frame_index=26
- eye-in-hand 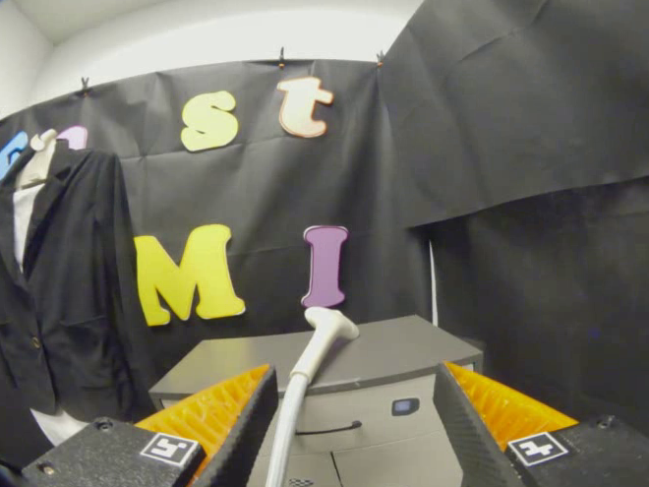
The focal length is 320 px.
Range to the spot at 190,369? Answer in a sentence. From the lens, the spot at 190,369 is about 49.4 cm away.
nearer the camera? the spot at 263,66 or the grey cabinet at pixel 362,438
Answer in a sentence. In the comparison between the spot at 263,66 and the grey cabinet at pixel 362,438, the closer to the camera is the grey cabinet at pixel 362,438.
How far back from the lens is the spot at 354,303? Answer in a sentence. The depth of the spot at 354,303 is 104.3 cm.
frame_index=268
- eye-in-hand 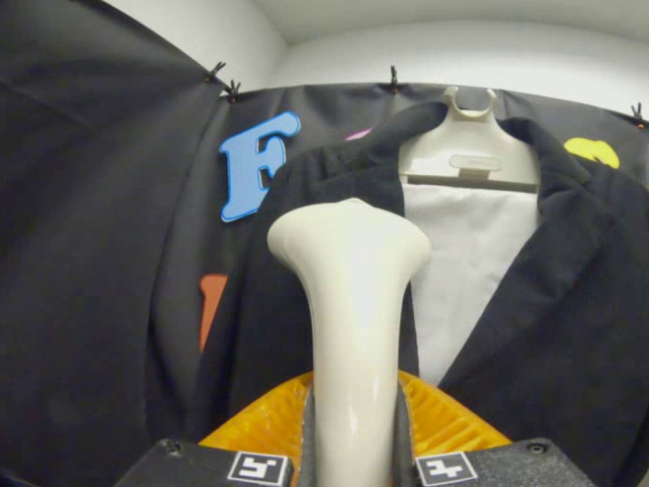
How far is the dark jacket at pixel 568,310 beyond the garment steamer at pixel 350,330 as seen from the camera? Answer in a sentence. The dark jacket at pixel 568,310 is more remote from the camera than the garment steamer at pixel 350,330 by 4.5 cm.
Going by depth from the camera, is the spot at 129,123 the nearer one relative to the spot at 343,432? No.
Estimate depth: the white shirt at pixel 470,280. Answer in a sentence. Relative to the camera, the white shirt at pixel 470,280 sits at a depth of 20.9 cm.
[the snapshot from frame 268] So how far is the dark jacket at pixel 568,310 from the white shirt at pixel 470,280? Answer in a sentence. From the dark jacket at pixel 568,310 to the white shirt at pixel 470,280 it is 8.0 cm.
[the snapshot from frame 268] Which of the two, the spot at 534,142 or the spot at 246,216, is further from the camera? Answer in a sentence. From the camera's viewpoint, the farther of the spot at 534,142 and the spot at 246,216 is the spot at 246,216.
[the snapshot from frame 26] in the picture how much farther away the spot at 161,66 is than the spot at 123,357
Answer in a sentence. Compared with the spot at 123,357, the spot at 161,66 is farther from the lens by 47.7 cm.
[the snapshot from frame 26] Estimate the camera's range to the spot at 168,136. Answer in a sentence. The camera sees the spot at 168,136 at a depth of 90.0 cm.
